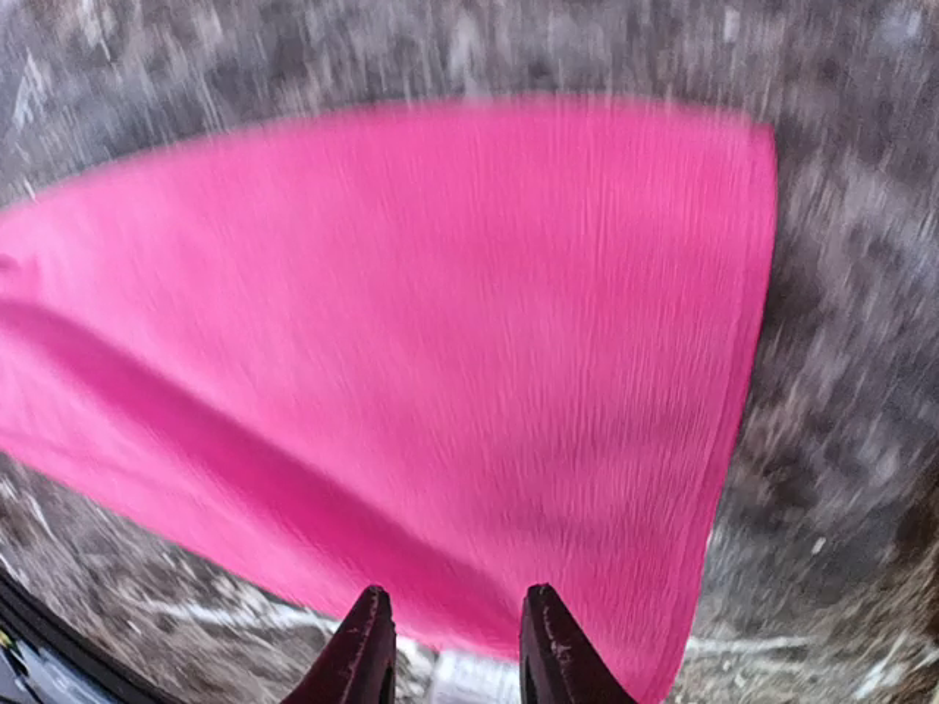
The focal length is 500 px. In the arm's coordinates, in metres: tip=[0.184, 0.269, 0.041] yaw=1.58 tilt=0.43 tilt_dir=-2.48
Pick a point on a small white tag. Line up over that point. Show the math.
Small white tag: at (467, 678)
Going straight down, the gripper lands at: (495, 530)
Error right in the image ≈ -0.007 m
Error up in the image ≈ -0.055 m
Image right, in the arm's axes = (cos(yaw), sin(yaw)) = (cos(1.58), sin(1.58)) = (-0.009, 1.000)
Image up, in the arm's axes = (-sin(yaw), cos(yaw)) = (-1.000, -0.009)
Move = error right · image right + error up · image up = -0.007 · (-0.009, 1.000) + (-0.055) · (-1.000, -0.009) = (0.055, -0.007) m
New position = tip + move = (0.184, 0.269) + (0.055, -0.007) = (0.239, 0.262) m
Distance to move = √(0.055² + (-0.007)²) = 0.055 m
Lined up before moving (within 0.02 m)? 0.055 ≥ 0.02, so no
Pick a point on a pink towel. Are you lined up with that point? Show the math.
Pink towel: at (421, 352)
Going straight down, the gripper lands at: (495, 530)
Error right in the image ≈ -0.020 m
Error up in the image ≈ 0.048 m
Image right, in the arm's axes = (cos(yaw), sin(yaw)) = (cos(1.58), sin(1.58)) = (-0.009, 1.000)
Image up, in the arm's axes = (-sin(yaw), cos(yaw)) = (-1.000, -0.009)
Move = error right · image right + error up · image up = -0.020 · (-0.009, 1.000) + 0.048 · (-1.000, -0.009) = (-0.048, -0.020) m
New position = tip + move = (0.184, 0.269) + (-0.048, -0.020) = (0.136, 0.249) m
Distance to move = √((-0.048)² + (-0.020)²) = 0.052 m
Lined up (within 0.02 m)? 0.052 ≥ 0.02, so no
